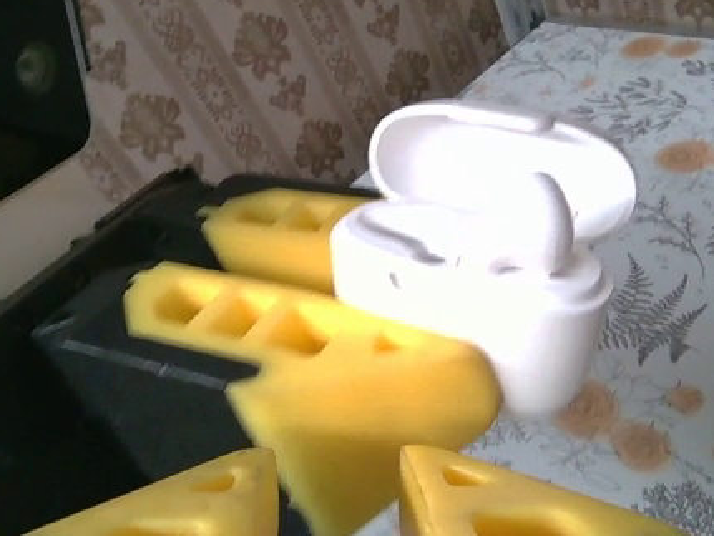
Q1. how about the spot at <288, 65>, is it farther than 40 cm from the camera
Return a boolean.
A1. true

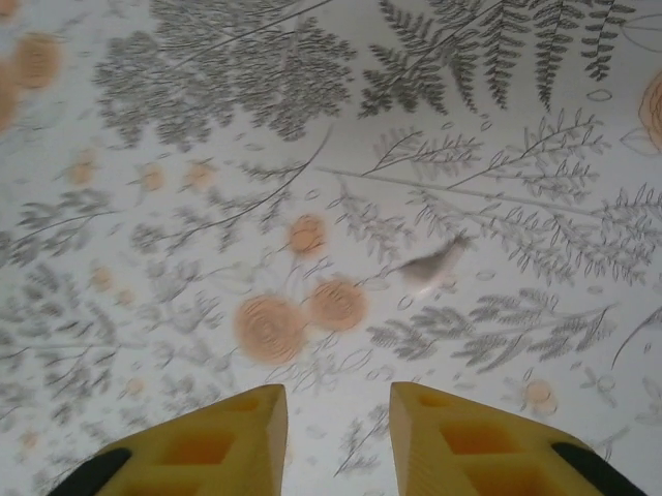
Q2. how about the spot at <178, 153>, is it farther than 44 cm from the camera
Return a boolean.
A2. false

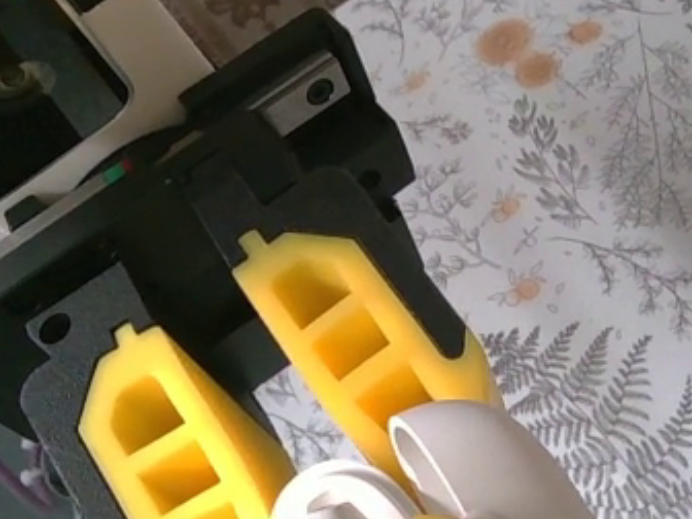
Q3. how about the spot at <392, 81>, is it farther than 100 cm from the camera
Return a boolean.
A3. false

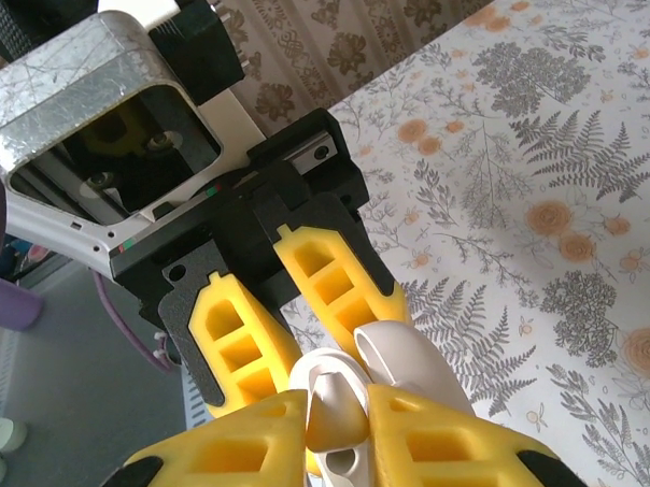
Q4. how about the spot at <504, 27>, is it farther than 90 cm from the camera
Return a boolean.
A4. false

